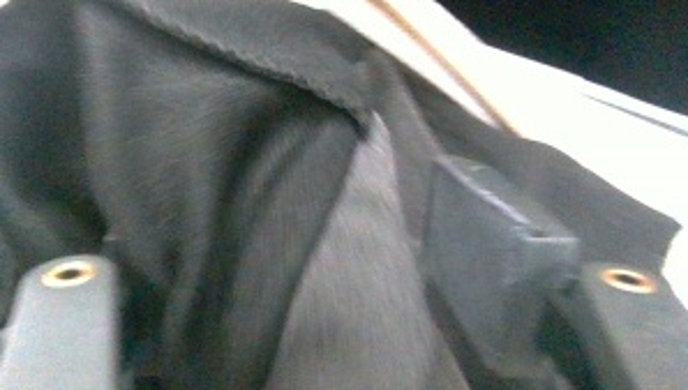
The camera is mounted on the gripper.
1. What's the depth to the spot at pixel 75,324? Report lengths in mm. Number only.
61
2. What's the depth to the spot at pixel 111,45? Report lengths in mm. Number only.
97
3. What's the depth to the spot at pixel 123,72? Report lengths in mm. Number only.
98
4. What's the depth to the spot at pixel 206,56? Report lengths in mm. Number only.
106
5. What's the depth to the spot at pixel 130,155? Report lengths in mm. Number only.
96
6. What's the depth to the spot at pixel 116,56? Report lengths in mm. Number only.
97
